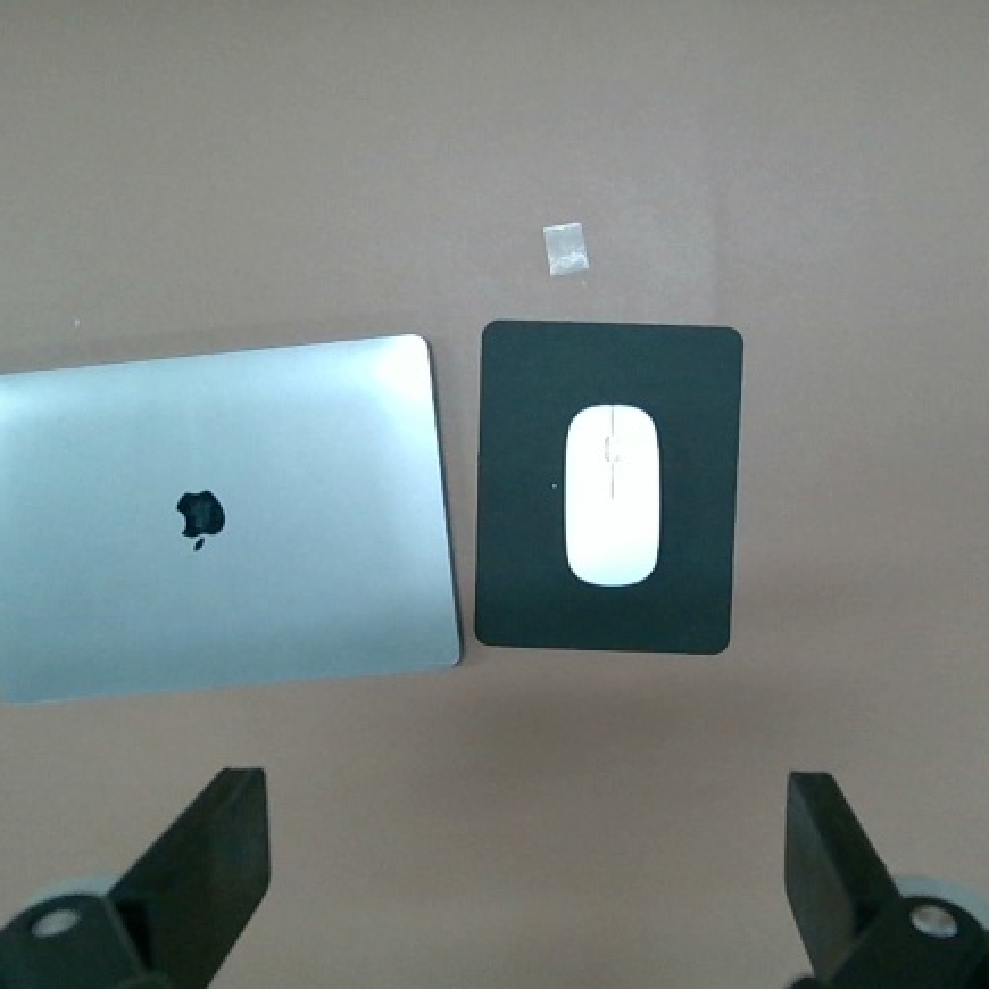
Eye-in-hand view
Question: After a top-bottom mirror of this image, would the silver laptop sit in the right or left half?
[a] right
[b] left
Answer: [b] left

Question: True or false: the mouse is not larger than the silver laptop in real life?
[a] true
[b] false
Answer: [a] true

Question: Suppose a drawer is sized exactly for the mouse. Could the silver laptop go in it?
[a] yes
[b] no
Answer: [b] no

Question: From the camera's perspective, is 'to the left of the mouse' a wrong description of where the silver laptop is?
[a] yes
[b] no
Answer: [b] no

